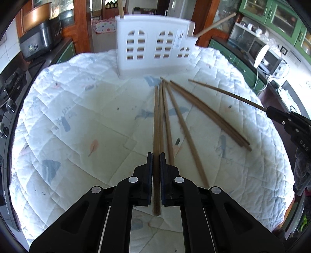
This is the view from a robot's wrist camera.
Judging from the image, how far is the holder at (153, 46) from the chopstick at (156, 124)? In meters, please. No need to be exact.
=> ~0.16 meters
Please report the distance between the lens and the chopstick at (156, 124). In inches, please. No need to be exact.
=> 8 inches from the camera.
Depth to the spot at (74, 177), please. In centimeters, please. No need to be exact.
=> Its depth is about 14 centimeters.
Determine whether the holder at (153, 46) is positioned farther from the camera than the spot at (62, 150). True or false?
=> True
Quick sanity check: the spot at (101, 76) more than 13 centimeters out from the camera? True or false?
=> True
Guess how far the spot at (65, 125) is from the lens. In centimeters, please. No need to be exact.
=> Approximately 18 centimeters.
